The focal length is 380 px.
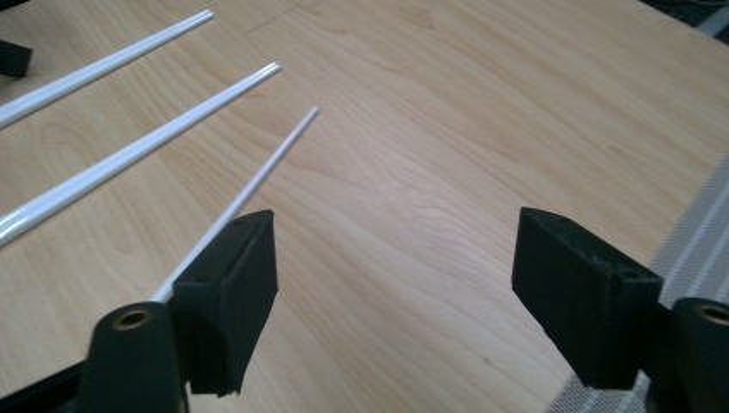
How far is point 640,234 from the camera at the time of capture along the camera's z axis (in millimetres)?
235

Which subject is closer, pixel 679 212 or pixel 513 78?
pixel 679 212

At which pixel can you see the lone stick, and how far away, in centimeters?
(250, 191), 23.8 centimeters

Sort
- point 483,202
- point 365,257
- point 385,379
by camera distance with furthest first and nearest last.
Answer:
point 483,202, point 365,257, point 385,379

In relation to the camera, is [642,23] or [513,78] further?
[642,23]

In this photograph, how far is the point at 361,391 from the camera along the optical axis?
0.614 ft

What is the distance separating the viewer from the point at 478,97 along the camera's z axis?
0.940ft

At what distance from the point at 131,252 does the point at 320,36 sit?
217 mm

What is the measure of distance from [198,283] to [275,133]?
209mm

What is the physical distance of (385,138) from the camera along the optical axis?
264 mm

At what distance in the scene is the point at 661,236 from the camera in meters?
0.235

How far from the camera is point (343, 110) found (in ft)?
0.901

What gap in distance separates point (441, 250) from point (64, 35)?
0.346 meters

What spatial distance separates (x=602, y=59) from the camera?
313 millimetres

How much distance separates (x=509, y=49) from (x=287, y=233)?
0.793ft

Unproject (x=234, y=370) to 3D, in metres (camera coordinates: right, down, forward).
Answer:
(-0.024, 0.031, 0.069)

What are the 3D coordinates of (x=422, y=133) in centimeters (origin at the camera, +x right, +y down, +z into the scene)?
(4.2, -5.2, 26.8)

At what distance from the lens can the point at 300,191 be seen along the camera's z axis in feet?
0.790
